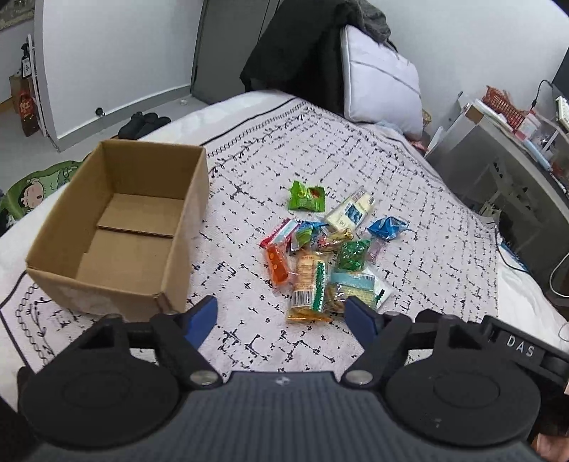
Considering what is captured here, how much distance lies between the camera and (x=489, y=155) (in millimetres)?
739

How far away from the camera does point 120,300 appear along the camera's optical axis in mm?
182

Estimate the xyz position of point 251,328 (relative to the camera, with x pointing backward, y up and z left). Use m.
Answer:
(-0.274, -0.099, 0.034)

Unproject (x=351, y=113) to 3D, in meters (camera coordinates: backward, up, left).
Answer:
(-0.599, 0.311, -0.172)

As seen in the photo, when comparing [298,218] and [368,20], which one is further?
[368,20]

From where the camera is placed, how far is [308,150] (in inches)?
19.75

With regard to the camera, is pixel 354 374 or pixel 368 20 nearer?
pixel 354 374

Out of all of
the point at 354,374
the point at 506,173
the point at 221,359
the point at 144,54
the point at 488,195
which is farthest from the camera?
the point at 144,54

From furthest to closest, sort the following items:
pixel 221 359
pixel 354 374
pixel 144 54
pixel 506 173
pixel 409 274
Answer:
pixel 144 54 → pixel 506 173 → pixel 409 274 → pixel 221 359 → pixel 354 374

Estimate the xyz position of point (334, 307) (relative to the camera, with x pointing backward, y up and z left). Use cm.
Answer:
(-26.8, -7.4, -5.5)

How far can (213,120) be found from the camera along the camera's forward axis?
1.629 ft

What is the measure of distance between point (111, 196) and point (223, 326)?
0.255 m

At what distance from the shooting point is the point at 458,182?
89.8 cm

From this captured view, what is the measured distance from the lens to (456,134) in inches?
21.05

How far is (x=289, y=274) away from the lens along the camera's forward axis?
312mm

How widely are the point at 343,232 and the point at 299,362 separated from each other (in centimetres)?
18.0

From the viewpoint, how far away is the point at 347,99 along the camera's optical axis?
59.1 cm

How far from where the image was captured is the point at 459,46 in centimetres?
61.0

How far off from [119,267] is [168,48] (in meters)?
1.444

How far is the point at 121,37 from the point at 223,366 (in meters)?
1.437

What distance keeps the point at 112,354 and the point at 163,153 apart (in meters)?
0.294

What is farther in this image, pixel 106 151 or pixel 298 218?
pixel 298 218

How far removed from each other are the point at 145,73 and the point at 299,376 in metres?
1.595
